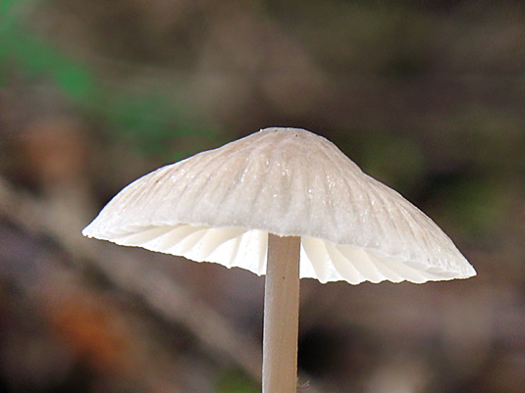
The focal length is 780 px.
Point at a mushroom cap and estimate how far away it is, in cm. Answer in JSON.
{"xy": [283, 207], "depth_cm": 5.5}
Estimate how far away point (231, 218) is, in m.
0.05
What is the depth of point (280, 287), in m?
0.07
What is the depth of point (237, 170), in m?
0.06
